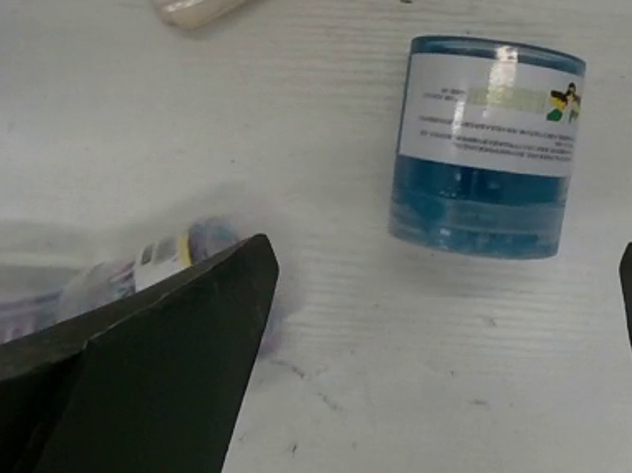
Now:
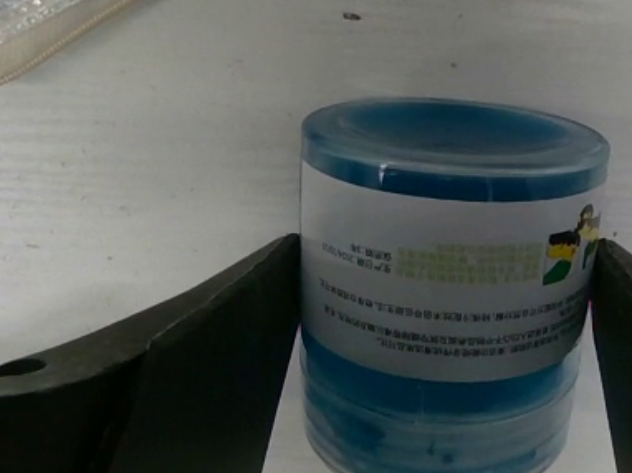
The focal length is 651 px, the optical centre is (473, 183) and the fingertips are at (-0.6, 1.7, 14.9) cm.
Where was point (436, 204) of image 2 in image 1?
[492, 62]
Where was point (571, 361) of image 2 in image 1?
[563, 186]
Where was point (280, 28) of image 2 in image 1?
[361, 7]
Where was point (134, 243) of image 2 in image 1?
[251, 150]
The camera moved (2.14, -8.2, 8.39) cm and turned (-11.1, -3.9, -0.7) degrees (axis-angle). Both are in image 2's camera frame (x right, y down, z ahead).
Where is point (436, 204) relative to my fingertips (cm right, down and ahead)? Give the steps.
Match in image 1: (492, 62)
Lens distortion: small
With the camera's turn undone = (492, 62) rotated by (11.1, 3.9, 0.7) degrees = (541, -76)
Shift in y = -76 - 204 = -280 px
Pixels from centre = -76 - 183 = -259 px
Depth = (focal length * move down - pixels from centre * move ahead) / shift = (651 * (-8.2) - (-259) * 8.39) / (-280) = (-5338.2 - (-2173.01)) / (-280) = -3165.19 / (-280) = 11.3 cm
Right of the camera = (x - centre x) * depth / focal length = (436 - 473) * 11.3 / 651 = -0.6 cm
Down from the camera = (y - centre y) * depth / focal length = (204 - 183) * 11.3 / 651 = 0.4 cm
From the fingertips = (right, down, depth) - fingertips = (-0.6, 0.4, 11.3) - (-0.6, 1.7, 14.9) = (0.0, -1.3, -3.6) cm
Between the fingers? no
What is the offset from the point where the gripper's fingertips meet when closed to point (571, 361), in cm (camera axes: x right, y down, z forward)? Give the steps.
Match in image 1: (563, 186)
Lens distortion: small
With the camera's turn undone = (563, 186) rotated by (11.1, 3.9, 0.7) degrees = (612, 59)
Shift in y = 59 - 361 = -302 px
Pixels from centre = 59 - 183 = -124 px
Depth = (focal length * move down - pixels from centre * move ahead) / shift = (651 * (-8.2) - (-124) * 8.39) / (-302) = (-5338.2 - (-1040.36)) / (-302) = -4297.84 / (-302) = 14.2 cm
Right of the camera = (x - centre x) * depth / focal length = (571 - 473) * 14.2 / 651 = 2.1 cm
Down from the camera = (y - centre y) * depth / focal length = (361 - 183) * 14.2 / 651 = 3.9 cm
From the fingertips = (right, down, depth) - fingertips = (2.1, 3.9, 14.2) - (-0.6, 1.7, 14.9) = (2.7, 2.2, -0.7) cm
Between the fingers? maybe
